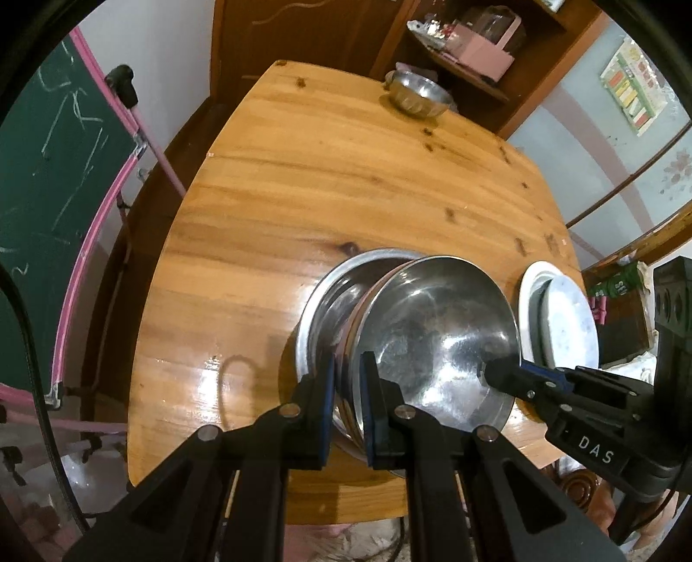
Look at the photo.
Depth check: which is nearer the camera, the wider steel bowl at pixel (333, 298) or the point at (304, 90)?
the wider steel bowl at pixel (333, 298)
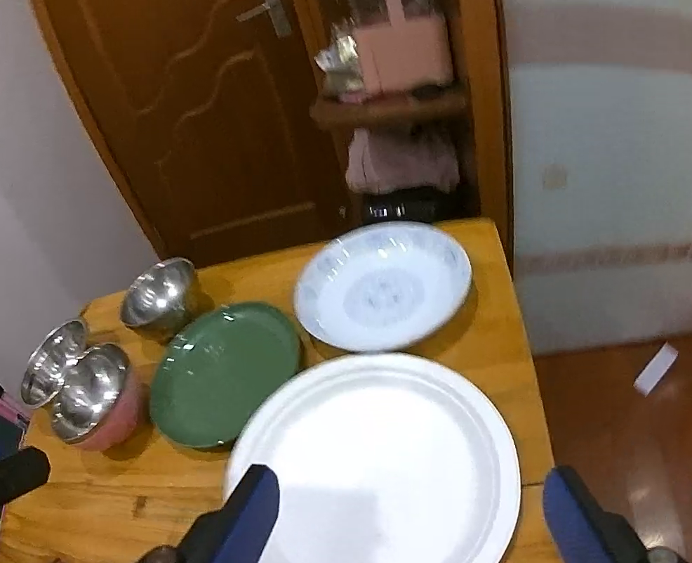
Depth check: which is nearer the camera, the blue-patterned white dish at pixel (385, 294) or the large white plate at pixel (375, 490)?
the large white plate
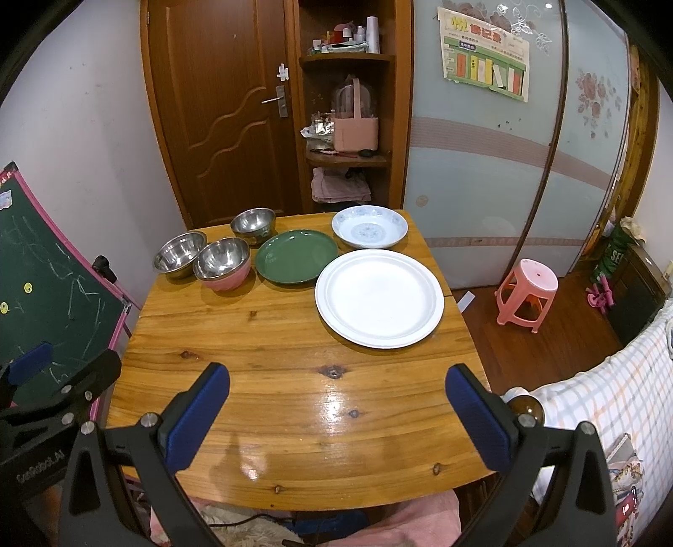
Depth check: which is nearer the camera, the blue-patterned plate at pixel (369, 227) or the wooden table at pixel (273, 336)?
the wooden table
